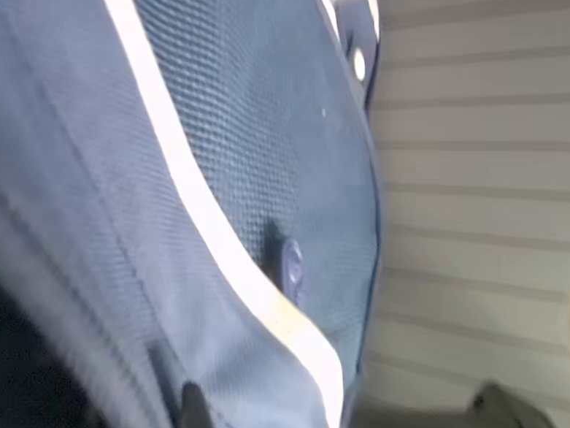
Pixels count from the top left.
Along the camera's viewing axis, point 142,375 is 4 inches out.
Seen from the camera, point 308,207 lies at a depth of 7 inches.
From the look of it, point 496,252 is 29 inches from the camera.
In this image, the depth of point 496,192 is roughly 29 inches.
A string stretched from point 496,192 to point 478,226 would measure 2 inches.
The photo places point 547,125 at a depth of 28 inches.
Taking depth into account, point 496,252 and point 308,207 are 24 inches apart.
